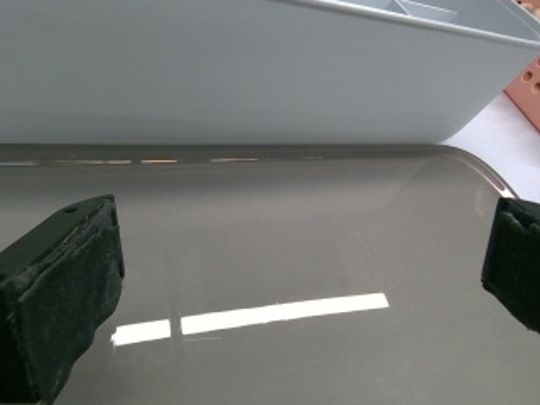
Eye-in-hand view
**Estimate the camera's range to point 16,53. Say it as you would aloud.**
eleven centimetres

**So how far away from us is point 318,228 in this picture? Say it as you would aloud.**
seventeen centimetres

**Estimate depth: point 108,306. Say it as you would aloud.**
eight centimetres

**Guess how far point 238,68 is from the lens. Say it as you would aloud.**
fourteen centimetres

